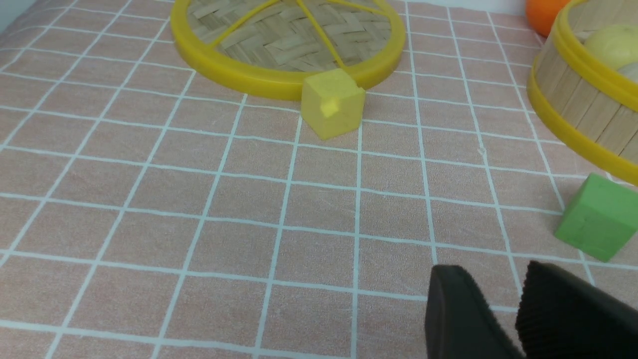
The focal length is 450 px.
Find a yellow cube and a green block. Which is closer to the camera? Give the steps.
Yellow cube: pixel (333, 97), depth ≈ 34.7 cm
Green block: pixel (599, 223), depth ≈ 29.9 cm
Comparison: 29.9 < 34.7
Closer to the camera: green block
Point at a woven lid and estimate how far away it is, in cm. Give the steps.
Pixel: (275, 43)
Endpoints: (196, 35), (390, 35)
Span in the image = 390 − 196 = 194 px
Real span ≈ 19.0 cm
Distance = focal length × real span / span in the image = 450 × 19.0 / 194 = 44.1 cm
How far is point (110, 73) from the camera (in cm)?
39.5
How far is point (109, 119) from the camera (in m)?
0.350
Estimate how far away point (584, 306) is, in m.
0.093
